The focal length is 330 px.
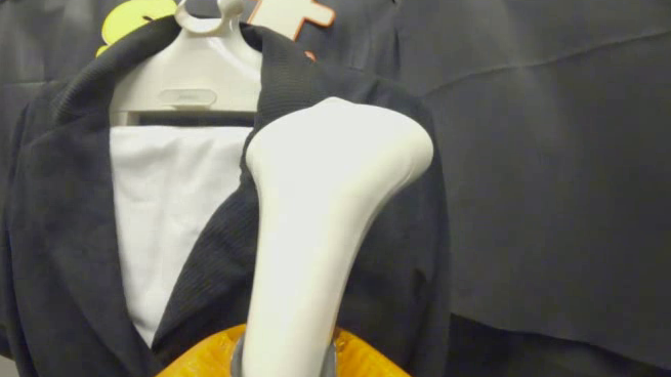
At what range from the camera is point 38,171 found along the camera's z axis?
185 millimetres

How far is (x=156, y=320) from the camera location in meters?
0.188

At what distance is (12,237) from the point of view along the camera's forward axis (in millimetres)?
182

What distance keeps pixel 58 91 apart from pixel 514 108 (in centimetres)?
53.6

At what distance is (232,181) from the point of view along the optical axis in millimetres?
223

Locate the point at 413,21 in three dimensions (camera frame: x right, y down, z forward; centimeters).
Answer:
(19.9, -44.9, 67.0)

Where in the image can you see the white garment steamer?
[308,250]

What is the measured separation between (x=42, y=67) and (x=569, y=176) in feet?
3.307

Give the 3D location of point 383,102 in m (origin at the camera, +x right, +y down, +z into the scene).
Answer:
(0.039, -0.076, 0.250)

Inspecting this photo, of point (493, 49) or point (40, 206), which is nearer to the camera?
point (40, 206)

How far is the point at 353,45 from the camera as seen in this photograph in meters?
0.740

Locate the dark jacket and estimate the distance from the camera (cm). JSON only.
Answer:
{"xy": [74, 250], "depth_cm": 17.6}

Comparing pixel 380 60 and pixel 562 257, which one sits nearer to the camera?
pixel 562 257

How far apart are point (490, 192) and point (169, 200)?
40.3 cm

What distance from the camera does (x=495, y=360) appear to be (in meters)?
0.352

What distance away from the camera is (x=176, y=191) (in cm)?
21.5

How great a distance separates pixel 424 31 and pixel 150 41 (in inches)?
22.81

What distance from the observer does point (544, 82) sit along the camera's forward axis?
33.8 cm

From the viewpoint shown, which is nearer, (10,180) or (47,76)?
(10,180)
